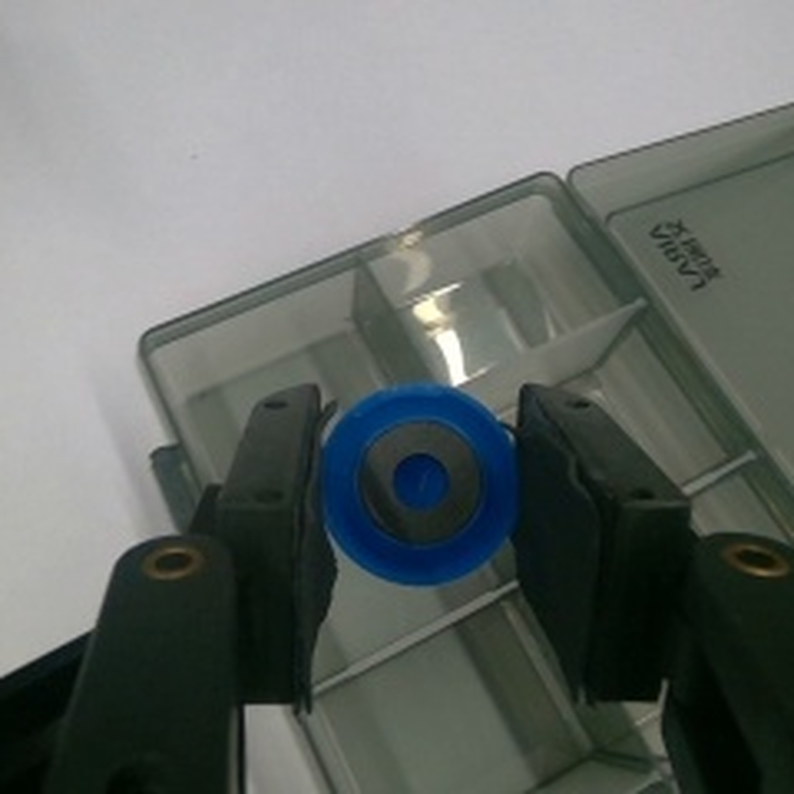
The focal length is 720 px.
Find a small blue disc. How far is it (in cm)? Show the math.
Location: (428, 564)
Edges: (418, 385), (418, 583)
Size in the image = 583 - 385 = 198 px
Physical size: about 2.5 cm
Depth = focal length * physical size / size in the image = 720 * 2.5 / 198 = 9.1 cm
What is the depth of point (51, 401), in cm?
22.2
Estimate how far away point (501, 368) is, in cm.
18.8
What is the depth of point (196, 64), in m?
0.277
